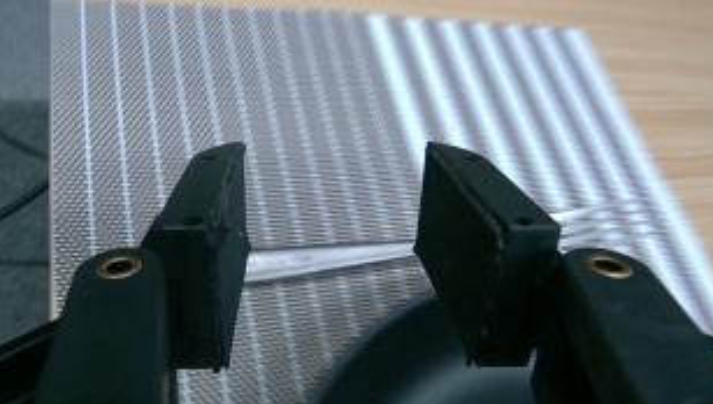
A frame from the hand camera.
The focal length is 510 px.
Operator: Which sits in front relative to the camera, point (384,1) or the fork at (335,261)?
Robot: the fork at (335,261)
Operator: Estimate the distance from the camera to point (340,321).
Robot: 7.5 inches
Operator: what is distance of point (77,258) to the camera
Robot: 6.6 inches
Operator: Tell me the distance between point (530,316) and the fork at (335,261).
Robot: 4.7 inches
Operator: How do point (423,344) and point (344,147) compare, which is closer to the camera?
Robot: point (423,344)
